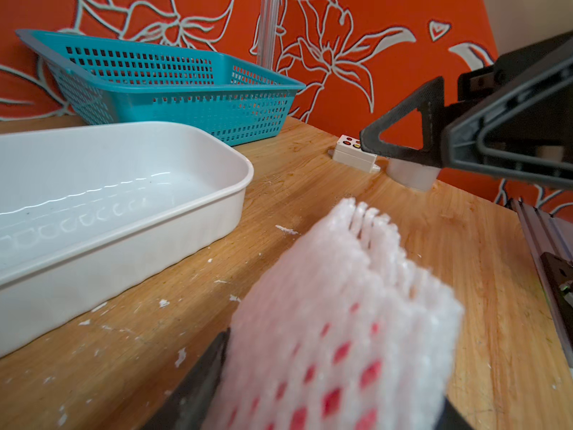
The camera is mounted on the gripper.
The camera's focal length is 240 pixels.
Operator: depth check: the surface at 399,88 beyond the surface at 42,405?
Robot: Yes
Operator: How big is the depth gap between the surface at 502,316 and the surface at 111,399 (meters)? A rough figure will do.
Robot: 0.08
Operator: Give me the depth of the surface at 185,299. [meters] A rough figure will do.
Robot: 0.20
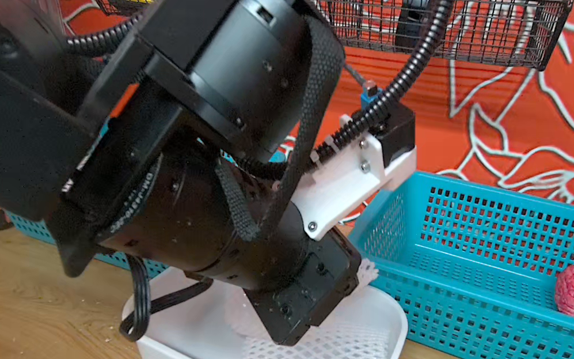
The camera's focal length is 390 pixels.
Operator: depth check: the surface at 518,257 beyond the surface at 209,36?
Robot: Yes
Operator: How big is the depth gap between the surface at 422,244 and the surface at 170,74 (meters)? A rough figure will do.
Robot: 0.43
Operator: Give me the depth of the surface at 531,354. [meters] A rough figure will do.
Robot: 0.32
